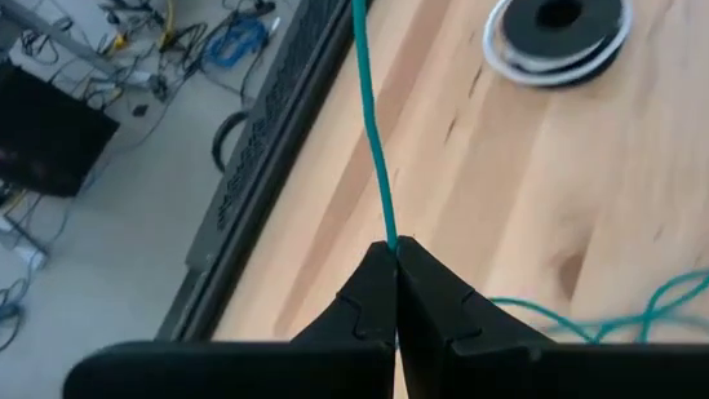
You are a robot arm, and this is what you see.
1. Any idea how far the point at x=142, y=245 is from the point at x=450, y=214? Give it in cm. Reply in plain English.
The estimated distance from the point at x=450, y=214 to the point at x=142, y=245 is 167.9 centimeters.
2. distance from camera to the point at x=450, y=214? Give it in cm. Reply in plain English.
The point at x=450, y=214 is at a depth of 27.2 centimeters.
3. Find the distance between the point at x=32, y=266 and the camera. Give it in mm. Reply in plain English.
The point at x=32, y=266 sits 1985 millimeters from the camera.
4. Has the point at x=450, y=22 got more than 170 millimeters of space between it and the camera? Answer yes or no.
Yes
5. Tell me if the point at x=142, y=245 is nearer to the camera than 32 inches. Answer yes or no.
No
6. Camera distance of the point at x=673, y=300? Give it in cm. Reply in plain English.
The estimated depth of the point at x=673, y=300 from the camera is 20.1 centimeters.
